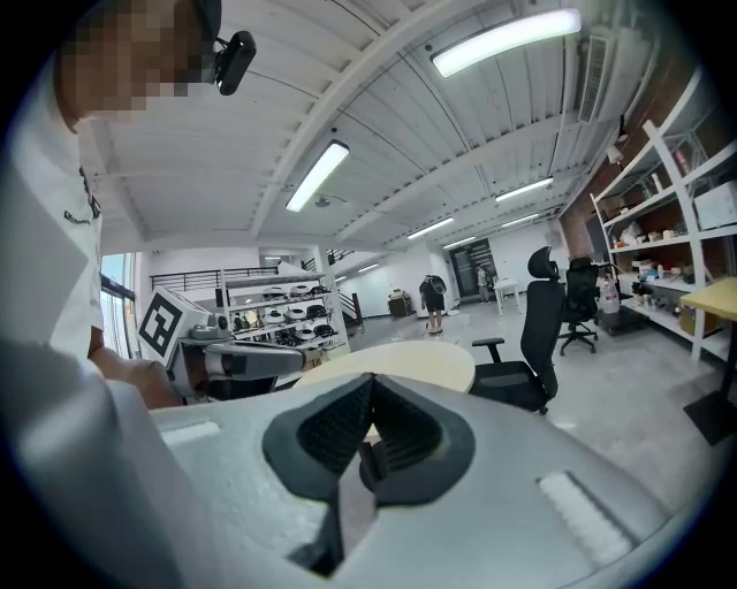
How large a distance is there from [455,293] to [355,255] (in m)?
3.332

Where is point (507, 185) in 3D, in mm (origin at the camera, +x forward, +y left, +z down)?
(2795, -2785, -2152)

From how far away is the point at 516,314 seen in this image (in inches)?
133.29

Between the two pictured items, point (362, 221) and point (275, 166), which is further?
point (362, 221)

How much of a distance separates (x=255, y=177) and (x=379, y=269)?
3959mm

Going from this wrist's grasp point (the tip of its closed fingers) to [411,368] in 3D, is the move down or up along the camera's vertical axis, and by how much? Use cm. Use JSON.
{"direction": "down", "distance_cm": 35.1}

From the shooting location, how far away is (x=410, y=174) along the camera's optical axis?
228.8 centimetres

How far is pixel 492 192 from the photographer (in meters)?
3.061

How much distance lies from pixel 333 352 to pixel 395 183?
3033 mm

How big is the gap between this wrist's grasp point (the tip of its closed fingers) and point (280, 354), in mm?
97

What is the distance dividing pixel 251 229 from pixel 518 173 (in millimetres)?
5010

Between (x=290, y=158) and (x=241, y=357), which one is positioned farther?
(x=290, y=158)

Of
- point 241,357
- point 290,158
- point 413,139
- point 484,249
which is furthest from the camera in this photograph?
point 484,249

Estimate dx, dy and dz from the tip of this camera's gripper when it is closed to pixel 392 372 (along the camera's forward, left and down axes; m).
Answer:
(0.710, -0.095, 0.370)

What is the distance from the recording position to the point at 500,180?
101.72 inches

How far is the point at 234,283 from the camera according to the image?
213.7 centimetres

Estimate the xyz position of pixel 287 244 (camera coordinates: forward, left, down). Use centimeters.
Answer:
(314.2, 171.4, -85.9)

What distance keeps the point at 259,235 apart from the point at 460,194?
12.989ft

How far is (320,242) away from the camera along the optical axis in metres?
3.672

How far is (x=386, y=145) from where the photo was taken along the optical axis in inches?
65.85

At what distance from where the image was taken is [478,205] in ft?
11.279

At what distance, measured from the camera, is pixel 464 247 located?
16.283 feet

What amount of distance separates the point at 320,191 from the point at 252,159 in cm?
105.1

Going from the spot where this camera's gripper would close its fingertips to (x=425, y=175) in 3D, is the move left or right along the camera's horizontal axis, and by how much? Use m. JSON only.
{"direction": "right", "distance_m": 0.790}

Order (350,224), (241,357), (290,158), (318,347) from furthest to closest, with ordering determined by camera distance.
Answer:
(350,224)
(318,347)
(290,158)
(241,357)

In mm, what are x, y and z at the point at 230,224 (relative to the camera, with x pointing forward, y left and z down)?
(2300, 2386, -1051)

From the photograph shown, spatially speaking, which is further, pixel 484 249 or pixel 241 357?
pixel 484 249
